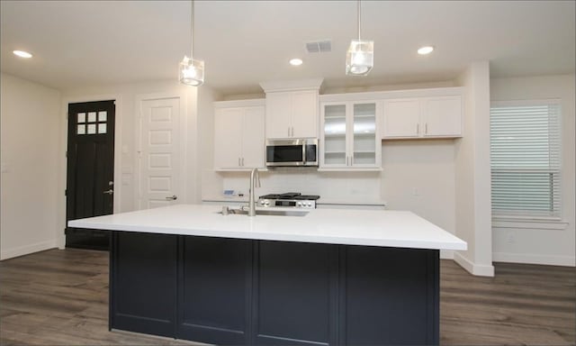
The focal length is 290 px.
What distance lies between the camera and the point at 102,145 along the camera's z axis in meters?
4.45

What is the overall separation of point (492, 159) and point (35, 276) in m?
6.07

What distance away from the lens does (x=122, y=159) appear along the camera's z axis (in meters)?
4.32

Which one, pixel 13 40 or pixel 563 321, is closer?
pixel 563 321

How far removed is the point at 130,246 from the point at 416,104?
3.69m

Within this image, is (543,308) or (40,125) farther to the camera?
(40,125)

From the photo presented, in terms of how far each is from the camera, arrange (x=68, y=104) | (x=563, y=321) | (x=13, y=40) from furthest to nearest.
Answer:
(x=68, y=104) > (x=13, y=40) > (x=563, y=321)

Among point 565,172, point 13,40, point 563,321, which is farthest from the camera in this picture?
point 565,172

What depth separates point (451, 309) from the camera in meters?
2.55

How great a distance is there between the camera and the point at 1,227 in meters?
3.93

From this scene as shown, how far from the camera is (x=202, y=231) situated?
167 cm

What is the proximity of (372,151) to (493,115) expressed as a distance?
1.81 metres

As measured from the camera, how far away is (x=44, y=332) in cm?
216

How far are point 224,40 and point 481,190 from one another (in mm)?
3391

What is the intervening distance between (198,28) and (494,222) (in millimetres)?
4481

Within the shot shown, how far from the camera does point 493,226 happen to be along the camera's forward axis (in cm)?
405

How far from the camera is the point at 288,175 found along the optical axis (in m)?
4.55

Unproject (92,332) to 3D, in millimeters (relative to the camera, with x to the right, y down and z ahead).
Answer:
(-1468, 1198, 2160)

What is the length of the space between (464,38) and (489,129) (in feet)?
3.83

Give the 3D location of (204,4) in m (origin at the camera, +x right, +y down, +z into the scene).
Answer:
(-0.67, -1.37, 2.33)

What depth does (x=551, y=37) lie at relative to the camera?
2893 millimetres

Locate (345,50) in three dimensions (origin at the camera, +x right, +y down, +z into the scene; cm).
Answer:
(63, -135, 320)

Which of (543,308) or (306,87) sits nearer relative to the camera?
(543,308)
